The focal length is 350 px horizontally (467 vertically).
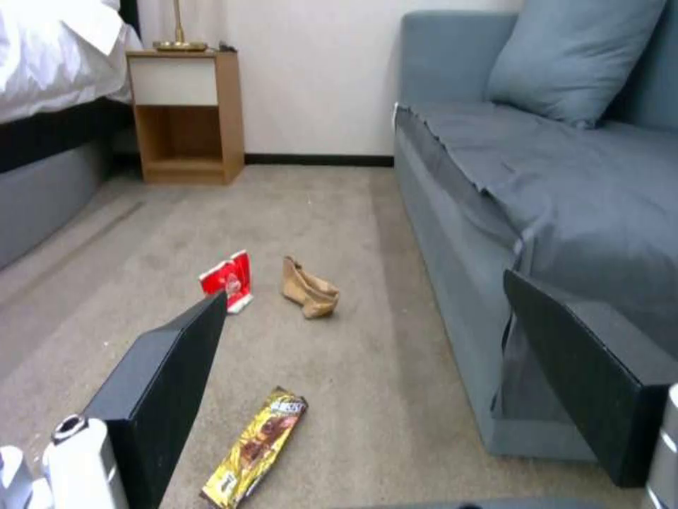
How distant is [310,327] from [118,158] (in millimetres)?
1611

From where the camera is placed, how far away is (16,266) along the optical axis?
99.7 cm

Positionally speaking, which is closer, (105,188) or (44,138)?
(44,138)

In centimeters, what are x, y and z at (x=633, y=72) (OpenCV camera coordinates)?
(89.6, -40.4, 104.8)

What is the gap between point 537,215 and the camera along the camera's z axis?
0.419 m

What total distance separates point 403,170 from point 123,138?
150.4 cm

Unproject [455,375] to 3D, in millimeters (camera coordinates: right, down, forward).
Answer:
(231, 186, 686)

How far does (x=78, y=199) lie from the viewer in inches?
51.83

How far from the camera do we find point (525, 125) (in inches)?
38.01

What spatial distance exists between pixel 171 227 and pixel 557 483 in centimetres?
122.3

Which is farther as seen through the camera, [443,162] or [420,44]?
[420,44]

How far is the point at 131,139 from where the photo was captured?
1.842m

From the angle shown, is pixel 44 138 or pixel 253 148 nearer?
pixel 44 138

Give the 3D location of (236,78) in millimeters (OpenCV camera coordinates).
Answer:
(-508, -642, 1726)

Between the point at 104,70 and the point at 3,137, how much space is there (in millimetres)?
415

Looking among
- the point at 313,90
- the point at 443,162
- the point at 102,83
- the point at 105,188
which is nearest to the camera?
the point at 443,162

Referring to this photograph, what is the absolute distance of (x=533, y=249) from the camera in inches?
15.34

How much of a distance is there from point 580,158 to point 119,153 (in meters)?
2.039

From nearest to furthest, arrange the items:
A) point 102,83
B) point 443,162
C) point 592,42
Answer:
point 443,162 < point 592,42 < point 102,83

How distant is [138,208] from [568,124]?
1516 millimetres

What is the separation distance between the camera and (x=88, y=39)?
3.921 feet

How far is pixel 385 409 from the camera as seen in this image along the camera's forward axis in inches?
24.43

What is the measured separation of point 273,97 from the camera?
181.3cm
